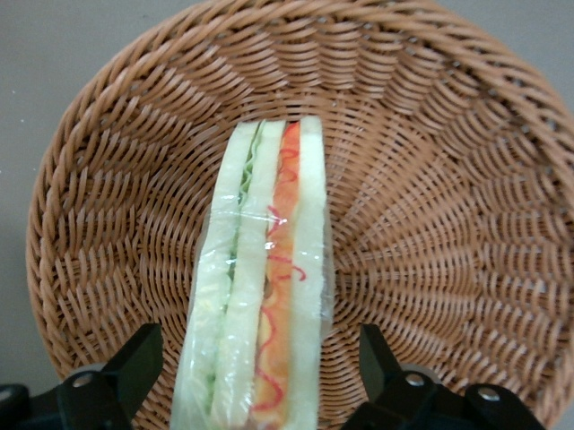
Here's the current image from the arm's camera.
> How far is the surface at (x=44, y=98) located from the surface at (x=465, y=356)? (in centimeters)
30.9cm
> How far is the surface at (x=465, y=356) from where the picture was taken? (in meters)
0.217m
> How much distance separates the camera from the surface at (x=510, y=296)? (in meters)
0.198m
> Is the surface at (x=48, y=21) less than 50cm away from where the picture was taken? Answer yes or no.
yes
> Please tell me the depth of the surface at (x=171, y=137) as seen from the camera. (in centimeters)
20.1cm
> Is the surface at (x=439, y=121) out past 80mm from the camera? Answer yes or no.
yes
